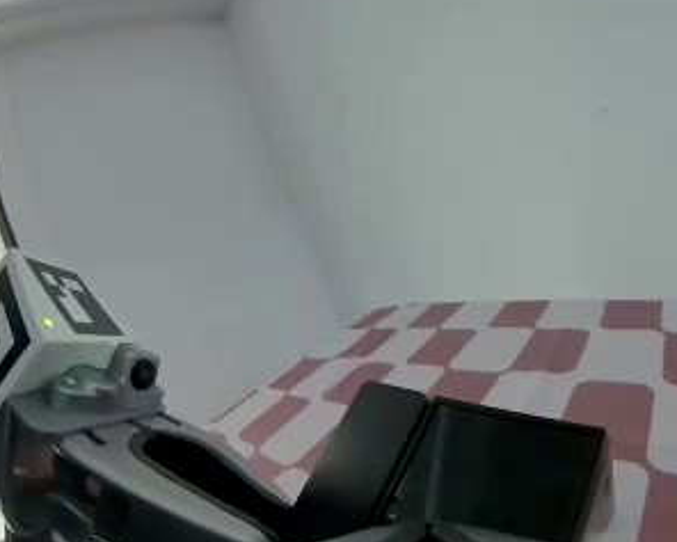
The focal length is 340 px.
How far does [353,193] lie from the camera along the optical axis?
1.327 meters

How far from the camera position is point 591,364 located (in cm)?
23.7

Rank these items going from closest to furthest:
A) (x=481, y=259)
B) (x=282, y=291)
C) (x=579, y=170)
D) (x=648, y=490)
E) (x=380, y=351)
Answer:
(x=648, y=490)
(x=380, y=351)
(x=579, y=170)
(x=481, y=259)
(x=282, y=291)

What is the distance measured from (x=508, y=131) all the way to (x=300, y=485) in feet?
3.076

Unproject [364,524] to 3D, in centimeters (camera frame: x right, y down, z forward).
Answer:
(0.6, 9.8, 11.3)

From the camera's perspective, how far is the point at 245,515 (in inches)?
4.88

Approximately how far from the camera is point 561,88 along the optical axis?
705 millimetres

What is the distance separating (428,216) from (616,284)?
2.027 feet

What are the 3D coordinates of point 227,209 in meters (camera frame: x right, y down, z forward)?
(-0.459, -0.259, 1.485)

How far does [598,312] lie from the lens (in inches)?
12.31

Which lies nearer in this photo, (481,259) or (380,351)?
(380,351)

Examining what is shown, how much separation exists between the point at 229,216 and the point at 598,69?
1351 mm

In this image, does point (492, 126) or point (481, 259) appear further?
point (481, 259)

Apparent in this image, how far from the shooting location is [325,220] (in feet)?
4.914

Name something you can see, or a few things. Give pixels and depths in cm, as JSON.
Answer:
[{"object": "black handset", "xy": [355, 449], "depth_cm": 13.8}]

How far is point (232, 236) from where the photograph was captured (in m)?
1.481

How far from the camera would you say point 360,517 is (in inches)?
4.56

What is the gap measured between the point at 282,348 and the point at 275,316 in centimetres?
14.5
